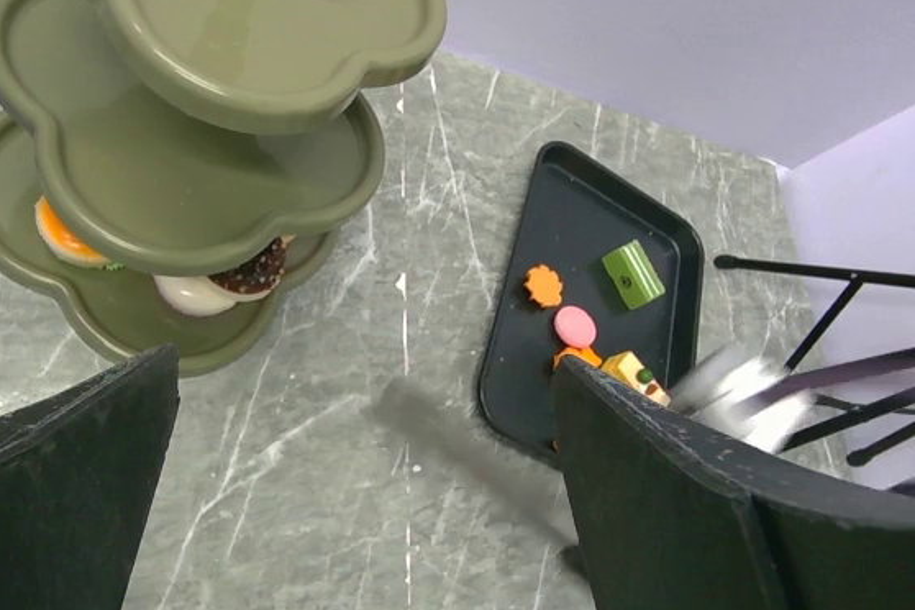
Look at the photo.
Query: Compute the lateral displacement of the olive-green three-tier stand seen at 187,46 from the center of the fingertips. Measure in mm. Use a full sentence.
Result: The horizontal offset in the image from the tool tip to the olive-green three-tier stand is 79 mm to the left.
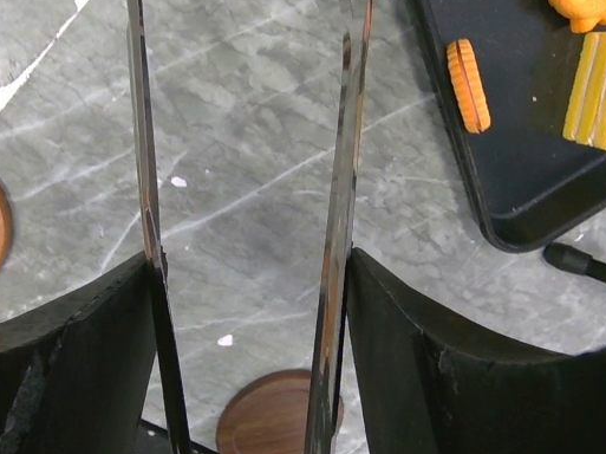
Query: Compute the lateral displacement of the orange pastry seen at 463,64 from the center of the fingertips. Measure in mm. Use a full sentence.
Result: The horizontal offset in the image from the tool tip to the orange pastry seen at 463,64 is 95 mm to the right.
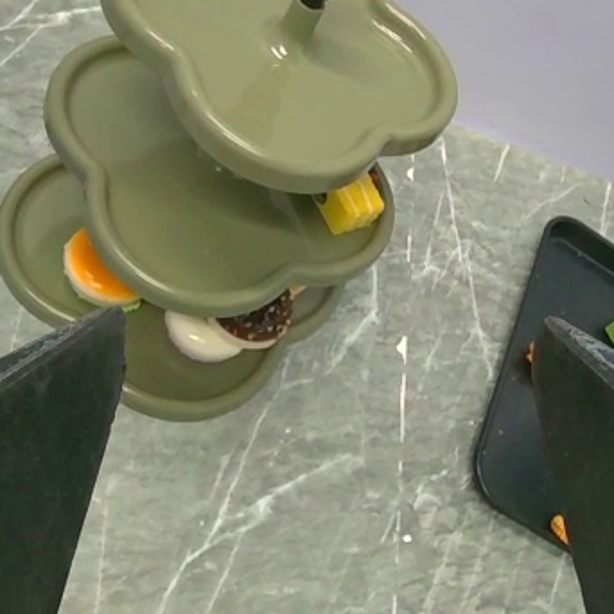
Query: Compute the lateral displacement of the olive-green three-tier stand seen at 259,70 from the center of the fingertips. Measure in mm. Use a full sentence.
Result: The horizontal offset in the image from the tool tip to the olive-green three-tier stand is 48 mm to the left.
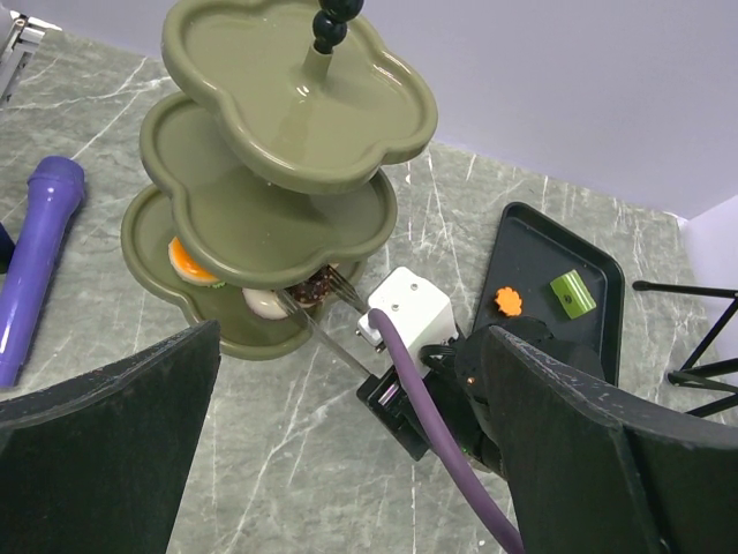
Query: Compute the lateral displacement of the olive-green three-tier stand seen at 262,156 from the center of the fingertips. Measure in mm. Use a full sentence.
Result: The horizontal offset in the image from the tool tip to the olive-green three-tier stand is 61 mm to the left.
